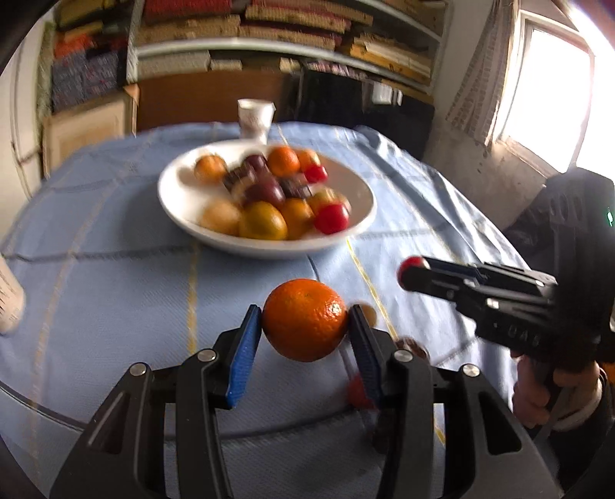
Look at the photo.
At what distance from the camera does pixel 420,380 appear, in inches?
2.4 inches
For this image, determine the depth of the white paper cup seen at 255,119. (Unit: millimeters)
393 millimeters
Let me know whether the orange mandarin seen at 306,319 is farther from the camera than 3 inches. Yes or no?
yes
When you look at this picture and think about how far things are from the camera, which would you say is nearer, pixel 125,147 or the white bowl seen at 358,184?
the white bowl seen at 358,184
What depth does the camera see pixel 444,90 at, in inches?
45.0 inches
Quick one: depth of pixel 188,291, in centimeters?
17.4 centimeters
